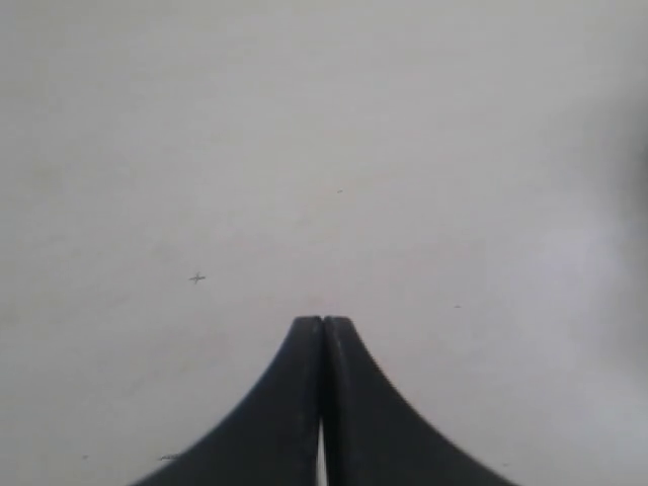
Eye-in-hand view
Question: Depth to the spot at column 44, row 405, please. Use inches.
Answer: 11in.

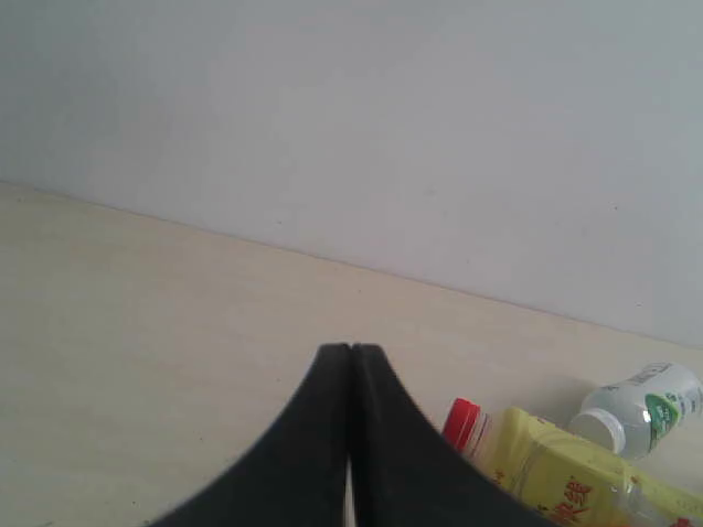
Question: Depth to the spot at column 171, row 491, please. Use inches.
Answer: 14in.

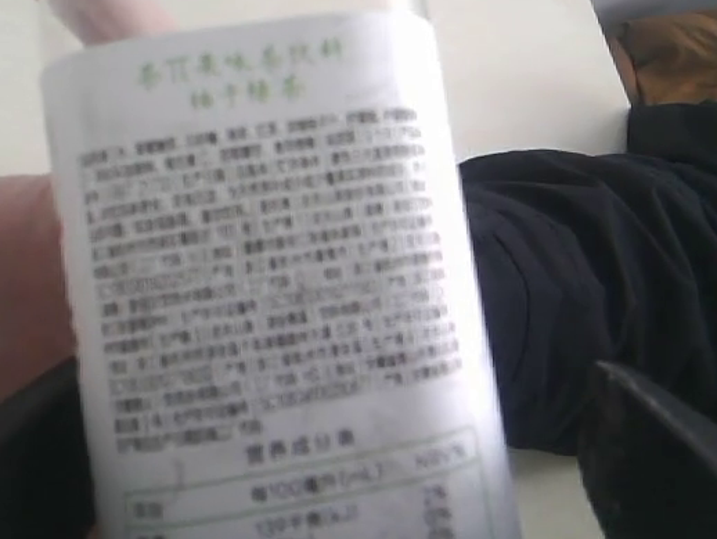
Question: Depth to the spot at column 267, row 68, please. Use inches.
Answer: 3in.

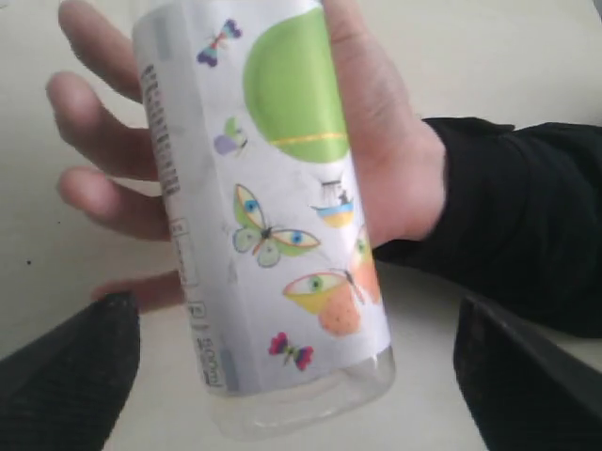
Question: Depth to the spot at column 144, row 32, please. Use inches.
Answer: 5in.

